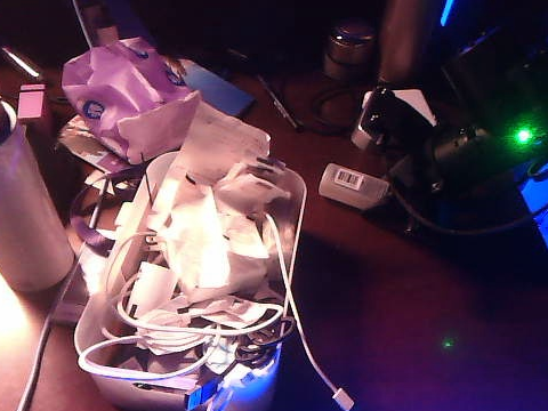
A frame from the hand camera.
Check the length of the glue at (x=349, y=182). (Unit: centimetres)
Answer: From one end to the other, the glue at (x=349, y=182) is roughly 7.5 centimetres.
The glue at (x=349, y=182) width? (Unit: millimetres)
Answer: In reality, the glue at (x=349, y=182) is 38 millimetres wide.
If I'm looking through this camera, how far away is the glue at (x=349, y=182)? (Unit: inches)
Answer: The glue at (x=349, y=182) appears at a camera distance of 22.6 inches.
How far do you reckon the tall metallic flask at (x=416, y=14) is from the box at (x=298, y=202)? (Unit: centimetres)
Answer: The direct distance between the tall metallic flask at (x=416, y=14) and the box at (x=298, y=202) works out to 31.4 centimetres.
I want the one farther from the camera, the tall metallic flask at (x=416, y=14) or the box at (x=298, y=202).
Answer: Of the two, the tall metallic flask at (x=416, y=14) and the box at (x=298, y=202), the farther is the tall metallic flask.
